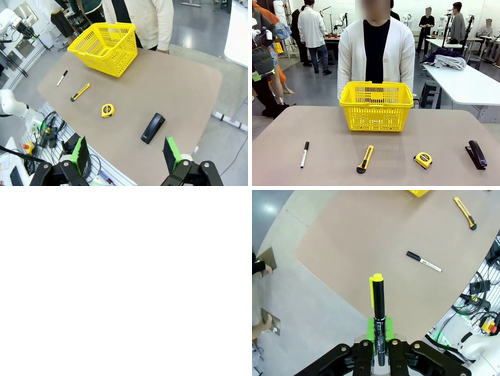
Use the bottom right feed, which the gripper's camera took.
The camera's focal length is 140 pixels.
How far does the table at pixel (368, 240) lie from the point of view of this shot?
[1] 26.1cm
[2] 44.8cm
[2] 44.8cm
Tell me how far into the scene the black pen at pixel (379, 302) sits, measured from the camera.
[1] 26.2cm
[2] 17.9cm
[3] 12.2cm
[3] 12.2cm
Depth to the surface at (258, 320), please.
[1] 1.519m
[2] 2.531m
[1] 1.519m
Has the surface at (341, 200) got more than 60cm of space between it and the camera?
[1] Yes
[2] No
[2] No
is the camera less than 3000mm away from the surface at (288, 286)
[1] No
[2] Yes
[2] Yes
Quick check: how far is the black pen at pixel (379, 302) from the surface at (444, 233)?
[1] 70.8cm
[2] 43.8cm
[2] 43.8cm
